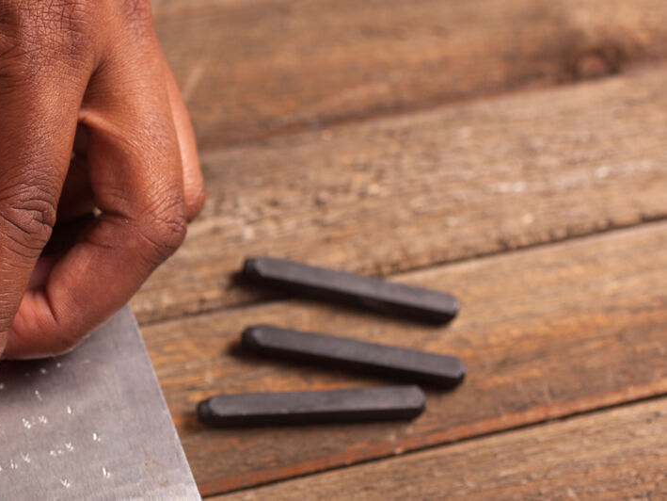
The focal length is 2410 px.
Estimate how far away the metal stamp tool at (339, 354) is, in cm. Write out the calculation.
Edges: (241, 336), (465, 375)
Real size across the line of sight ≈ 6.3 cm
Size in the image = √((465 − 241)² + (375 − 336)²) = 227 px
Distance = focal length × real size / size in the image = 2410 × 6.3 / 227 = 66.9 cm
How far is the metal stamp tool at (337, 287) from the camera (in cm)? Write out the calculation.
Edges: (242, 266), (457, 313)
Real size across the line of sight ≈ 6.2 cm
Size in the image = √((457 − 242)² + (313 − 266)²) = 220 px
Distance = focal length × real size / size in the image = 2410 × 6.2 / 220 = 67.9 cm
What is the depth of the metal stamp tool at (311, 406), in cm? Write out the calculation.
Edges: (196, 413), (426, 402)
Real size across the line of sight ≈ 6.2 cm
Size in the image = √((426 − 196)² + (413 − 402)²) = 230 px
Distance = focal length × real size / size in the image = 2410 × 6.2 / 230 = 65.0 cm
